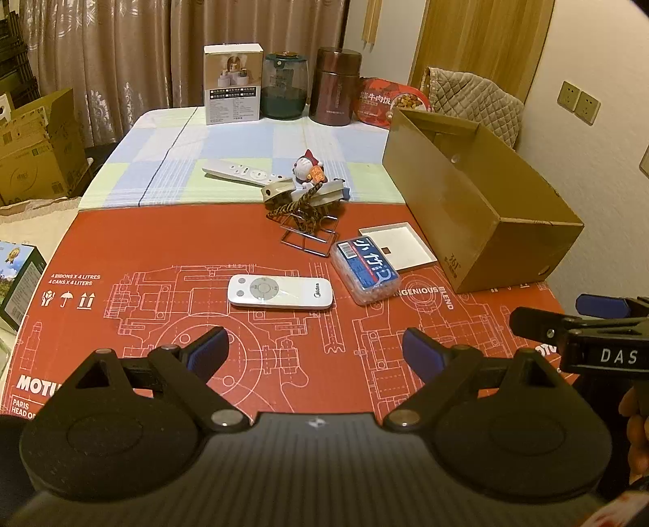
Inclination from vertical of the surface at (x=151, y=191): 90°
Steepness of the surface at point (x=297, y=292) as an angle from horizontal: 1°
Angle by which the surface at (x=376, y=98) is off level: 75°
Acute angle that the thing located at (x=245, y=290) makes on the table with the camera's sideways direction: 3°
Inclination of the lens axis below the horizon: 47°
